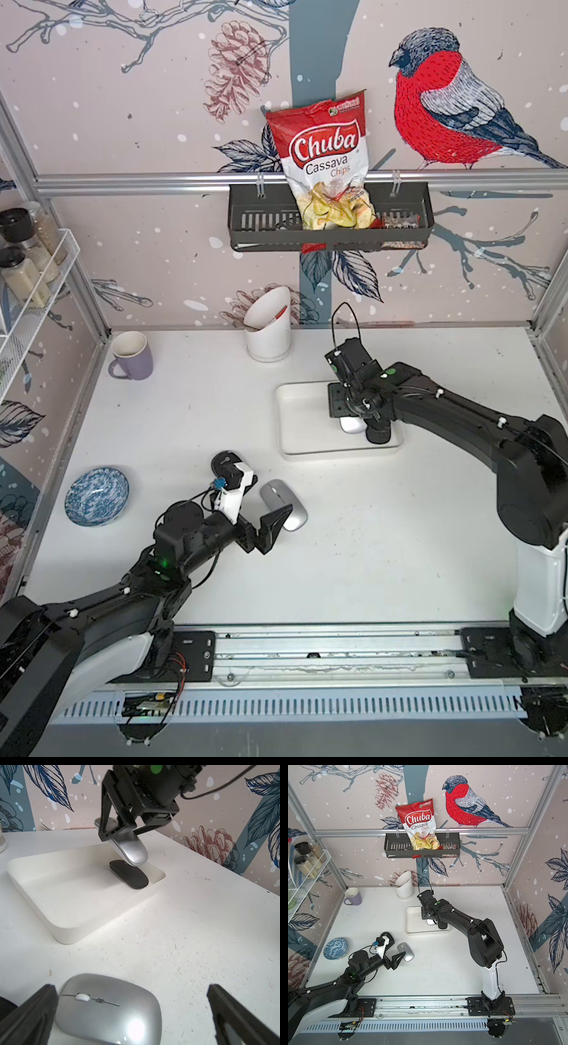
Identify whether the silver mouse near (108, 1009) is left or right of the gripper in the image.
A. right
B. left

B

How far away along the pointing direction is the silver mouse near (108, 1009) from the gripper fingertips (m)?

0.032 m.

vertical offset of the silver mouse near (108, 1009) from the tool axis in the tool frame?
A. 0.072 m down
B. 0.072 m up

A

